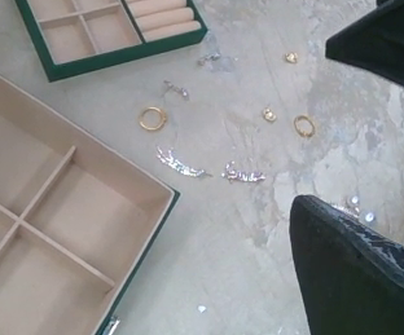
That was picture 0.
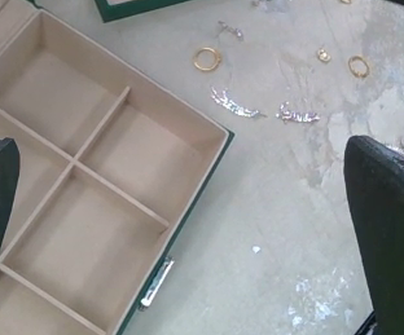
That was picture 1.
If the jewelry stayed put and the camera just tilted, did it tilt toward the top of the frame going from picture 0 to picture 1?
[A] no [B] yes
A
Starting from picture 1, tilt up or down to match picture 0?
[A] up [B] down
A
